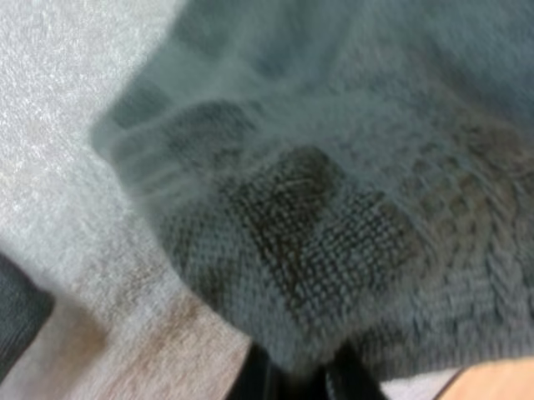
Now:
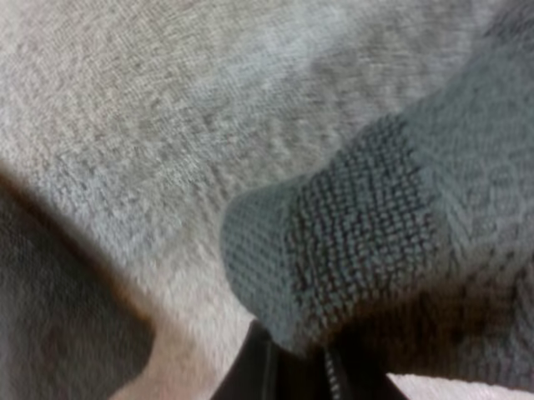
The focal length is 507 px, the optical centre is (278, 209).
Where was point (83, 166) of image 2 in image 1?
out of view
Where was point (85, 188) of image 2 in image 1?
out of view
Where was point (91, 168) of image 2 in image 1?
out of view
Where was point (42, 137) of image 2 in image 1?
out of view
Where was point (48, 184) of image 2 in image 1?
out of view
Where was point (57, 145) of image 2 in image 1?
out of view
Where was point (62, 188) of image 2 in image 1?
out of view
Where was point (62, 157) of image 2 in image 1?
out of view
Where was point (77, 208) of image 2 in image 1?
out of view
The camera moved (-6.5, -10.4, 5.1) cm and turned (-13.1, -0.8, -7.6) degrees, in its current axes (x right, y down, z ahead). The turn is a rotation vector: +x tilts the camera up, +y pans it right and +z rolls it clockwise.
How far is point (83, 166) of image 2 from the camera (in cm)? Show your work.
In image 1: out of view, so can't triangulate
Depth by eye ≈ 22.5 cm
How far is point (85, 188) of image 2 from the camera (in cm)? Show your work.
In image 1: out of view, so can't triangulate
Depth by eye ≈ 22.8 cm
